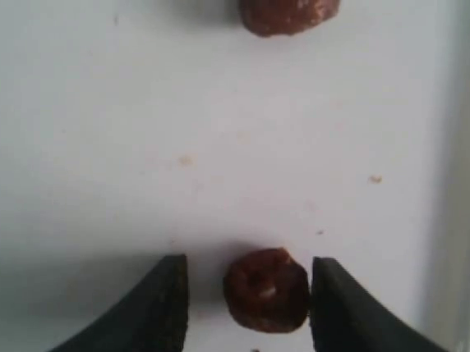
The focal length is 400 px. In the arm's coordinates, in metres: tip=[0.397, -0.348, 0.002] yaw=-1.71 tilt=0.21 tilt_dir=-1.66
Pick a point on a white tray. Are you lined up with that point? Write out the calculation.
White tray: pixel (154, 130)
Spot straight below the gripper: (254, 286)
Error right in the picture ~ -0.025 m
Error up in the picture ~ 0.045 m
Picture right, in the arm's axes = (cos(yaw), sin(yaw)) = (cos(-1.71), sin(-1.71)) = (-0.139, -0.990)
Picture up, in the arm's axes = (-sin(yaw), cos(yaw)) = (0.990, -0.139)
Move = error right * picture right + error up * picture up = -0.025 * (-0.139, -0.990) + 0.045 * (0.990, -0.139) = (0.048, 0.018) m
Goal = tip + move = (0.397, -0.348) + (0.048, 0.018) = (0.445, -0.330) m
Distance to move = sqrt(0.048**2 + 0.018**2) = 0.051 m
Lined up (within 0.02 m)? 0.051 >= 0.02, so no
